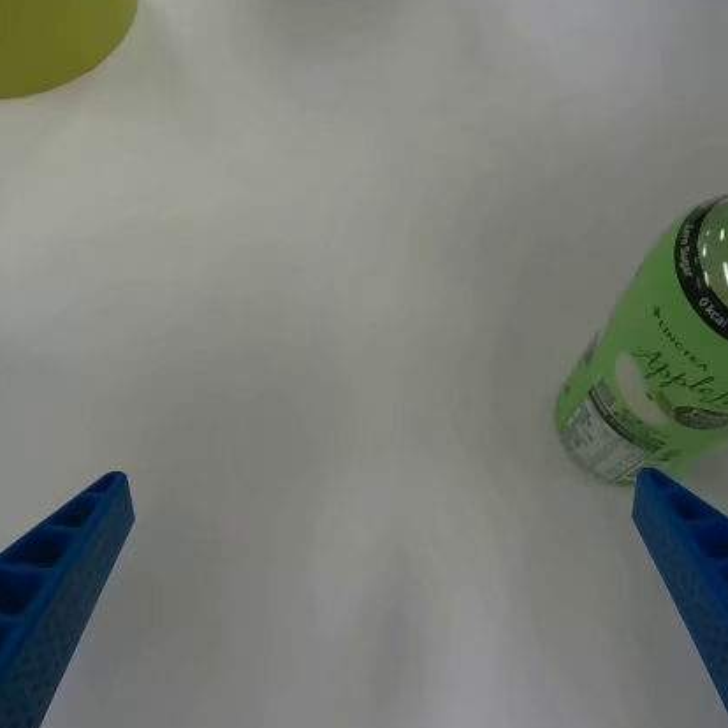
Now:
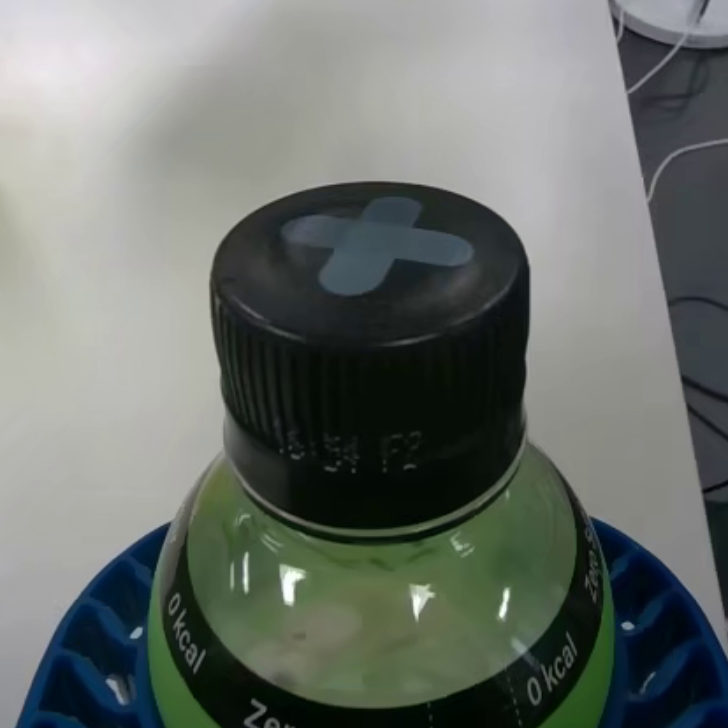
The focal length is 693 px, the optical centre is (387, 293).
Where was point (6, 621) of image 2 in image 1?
[269, 347]
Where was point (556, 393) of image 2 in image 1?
[671, 164]
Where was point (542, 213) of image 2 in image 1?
[650, 2]
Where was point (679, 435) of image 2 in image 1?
out of view
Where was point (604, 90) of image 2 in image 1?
out of view
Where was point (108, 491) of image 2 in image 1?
[319, 254]
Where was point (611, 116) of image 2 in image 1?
out of view
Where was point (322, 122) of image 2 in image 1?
out of view
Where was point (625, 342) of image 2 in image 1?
out of view
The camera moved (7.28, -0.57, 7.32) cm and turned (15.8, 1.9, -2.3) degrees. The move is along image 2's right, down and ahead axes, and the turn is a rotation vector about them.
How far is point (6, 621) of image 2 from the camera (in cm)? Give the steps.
Same point in image 1: (269, 347)
Lens distortion: small
Corrected for the turn = (269, 347) rotated by (-15.8, -1.9, 2.3) degrees = (231, 544)
Parallax in x = 231 − 6 = 225 px
Pixels from centre = 231 − 387 = -156 px
Depth = (focal length × move right − pixels from centre × move ahead) ÷ parallax = (693 × 7.28 − (-156) × 7.32) ÷ 225 = (5045.04 − (-1141.92)) ÷ 225 = 6186.96 ÷ 225 = 27.5 cm
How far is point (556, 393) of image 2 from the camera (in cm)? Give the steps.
Same point in image 1: (671, 164)
Lens distortion: small
Corrected for the turn = (671, 164) rotated by (-15.8, -1.9, 2.3) degrees = (643, 368)
Parallax in x = 643 − 556 = 87 px
Pixels from centre = 643 − 387 = 256 px
Depth = (focal length × move right − pixels from centre × move ahead) ÷ parallax = (693 × 7.28 − 256 × 7.32) ÷ 87 = (5045.04 − 1873.92) ÷ 87 = 3171.12 ÷ 87 = 36.4 cm
